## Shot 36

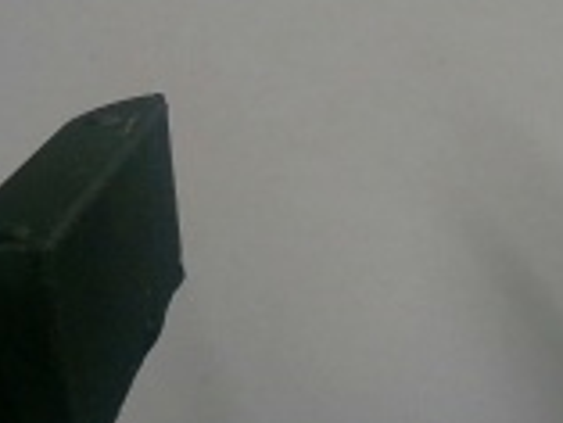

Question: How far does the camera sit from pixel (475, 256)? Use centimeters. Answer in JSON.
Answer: {"estimate_cm": 16.9}

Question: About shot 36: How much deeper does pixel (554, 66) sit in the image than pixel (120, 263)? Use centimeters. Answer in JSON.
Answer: {"estimate_cm": 9.8}

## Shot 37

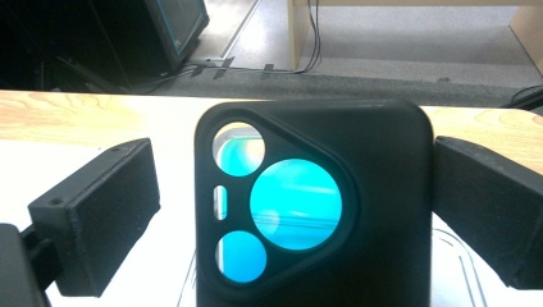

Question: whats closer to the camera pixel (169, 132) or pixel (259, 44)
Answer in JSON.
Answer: {"estimate": "pixel (169, 132)"}

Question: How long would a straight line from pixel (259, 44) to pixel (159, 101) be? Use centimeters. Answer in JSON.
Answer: {"estimate_cm": 155.6}

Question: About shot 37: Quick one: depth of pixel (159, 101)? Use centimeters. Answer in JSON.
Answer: {"estimate_cm": 33.5}

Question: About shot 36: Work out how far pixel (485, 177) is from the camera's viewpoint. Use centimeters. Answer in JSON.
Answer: {"estimate_cm": 17.7}

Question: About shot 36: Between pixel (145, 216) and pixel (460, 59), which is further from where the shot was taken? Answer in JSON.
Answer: {"estimate": "pixel (460, 59)"}

